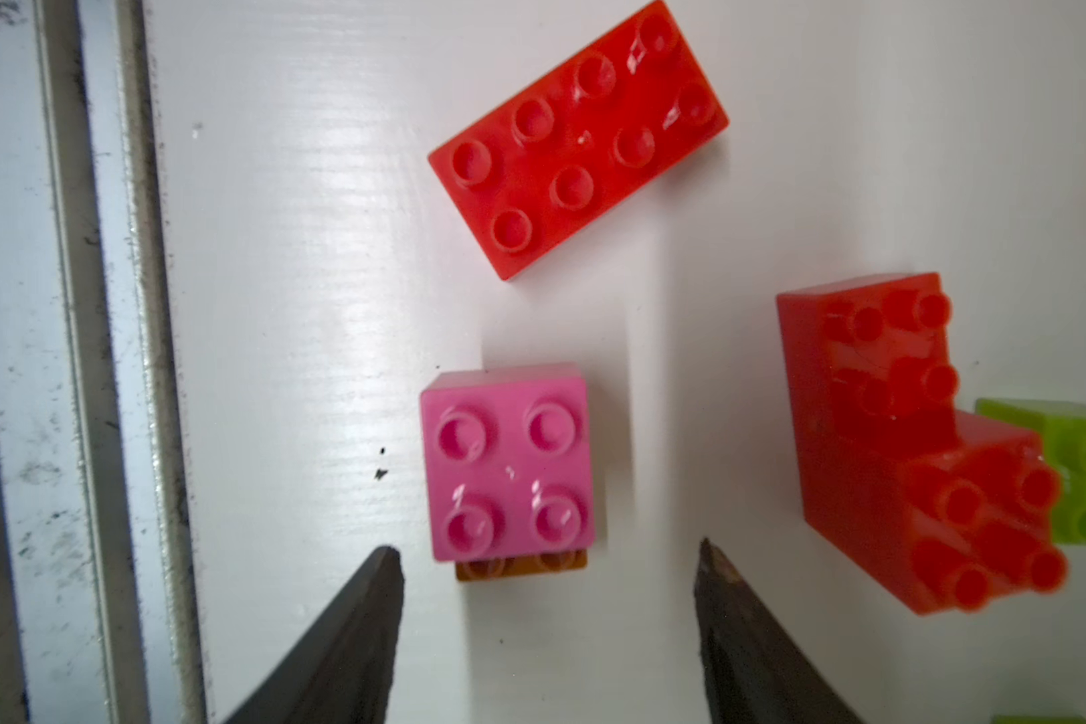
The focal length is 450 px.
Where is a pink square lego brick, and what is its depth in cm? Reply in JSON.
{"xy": [504, 421], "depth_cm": 8.8}
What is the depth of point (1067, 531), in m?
0.112
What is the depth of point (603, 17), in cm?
11.8
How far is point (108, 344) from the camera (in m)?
0.114
